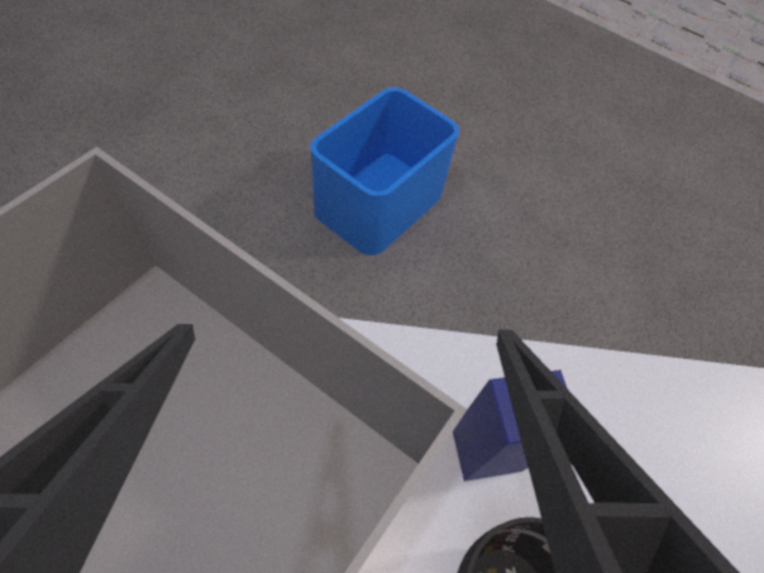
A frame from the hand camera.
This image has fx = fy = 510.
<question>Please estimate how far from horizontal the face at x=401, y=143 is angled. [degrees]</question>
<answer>~90 deg</answer>
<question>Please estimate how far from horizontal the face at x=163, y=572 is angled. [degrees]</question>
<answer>~0 deg</answer>
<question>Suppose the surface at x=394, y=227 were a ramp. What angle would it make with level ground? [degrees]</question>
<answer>~90 deg</answer>
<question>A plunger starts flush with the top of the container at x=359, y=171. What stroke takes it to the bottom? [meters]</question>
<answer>~0.056 meters</answer>
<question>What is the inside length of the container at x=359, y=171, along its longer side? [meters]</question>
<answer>~0.078 meters</answer>
